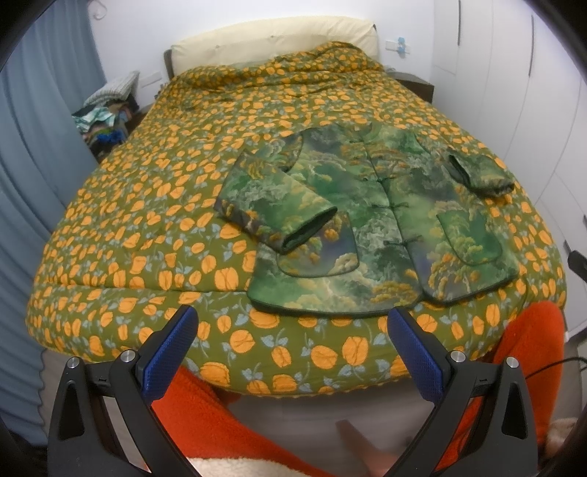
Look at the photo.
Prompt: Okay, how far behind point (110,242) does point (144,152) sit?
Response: 32.3 centimetres

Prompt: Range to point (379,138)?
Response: 60.9 centimetres

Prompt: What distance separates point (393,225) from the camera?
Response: 41.1 centimetres

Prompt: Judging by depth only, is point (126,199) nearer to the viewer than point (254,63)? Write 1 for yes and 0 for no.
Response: 1

